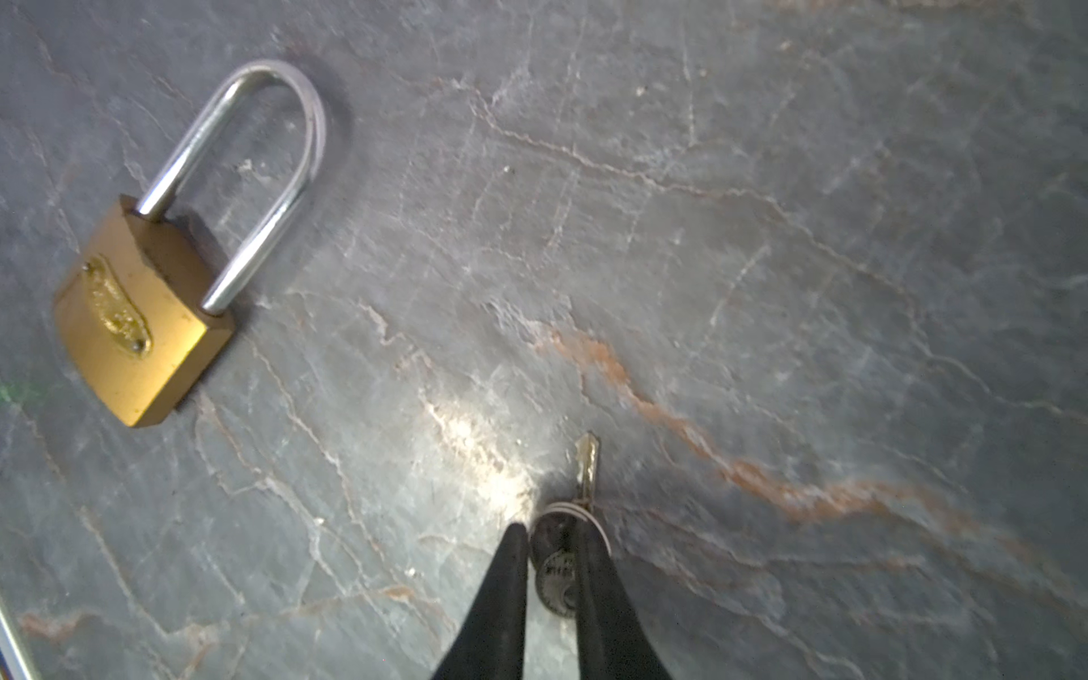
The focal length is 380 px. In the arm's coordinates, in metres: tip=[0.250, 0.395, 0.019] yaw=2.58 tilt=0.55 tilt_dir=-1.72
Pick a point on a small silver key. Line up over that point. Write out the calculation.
Small silver key: pixel (587, 466)
Spot straight below the gripper: (545, 544)
Offset right in the picture ≈ 0.010 m
Offset up in the picture ≈ 0.017 m
Picture right, in the arm's axes = (cos(yaw), sin(yaw)) = (cos(2.58), sin(2.58)) = (-0.846, 0.533)
Picture up, in the arm's axes = (-sin(yaw), cos(yaw)) = (-0.533, -0.846)
Move = offset right × picture right + offset up × picture up = 0.010 × (-0.846, 0.533) + 0.017 × (-0.533, -0.846) = (-0.018, -0.009) m
Goal = tip + move = (0.250, 0.395) + (-0.018, -0.009) = (0.232, 0.386) m
Distance to move = √((-0.018)² + (-0.009)²) = 0.02012 m
Lined up before the move (within 0.02 m)? 0.02012 ≥ 0.02, so no
